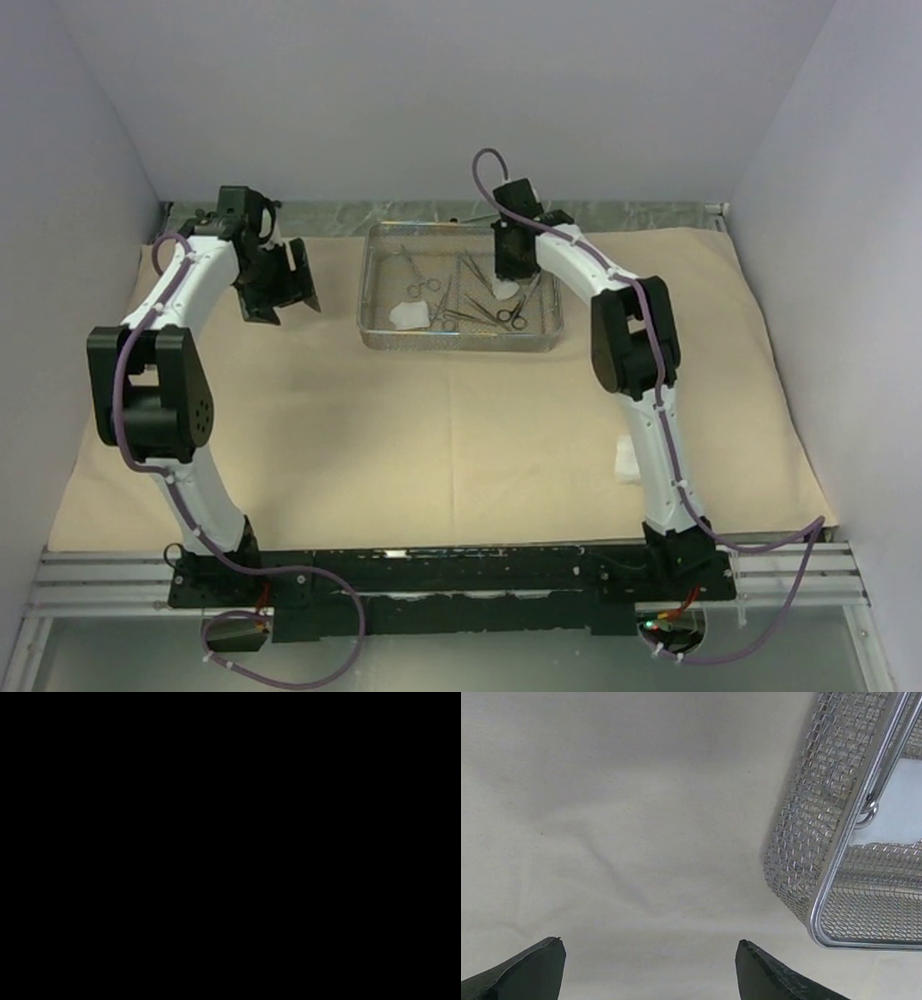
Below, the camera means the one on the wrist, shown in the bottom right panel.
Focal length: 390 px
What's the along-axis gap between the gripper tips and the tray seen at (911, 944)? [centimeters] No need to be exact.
5 cm.
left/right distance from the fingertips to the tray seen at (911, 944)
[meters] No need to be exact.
0.16 m right.
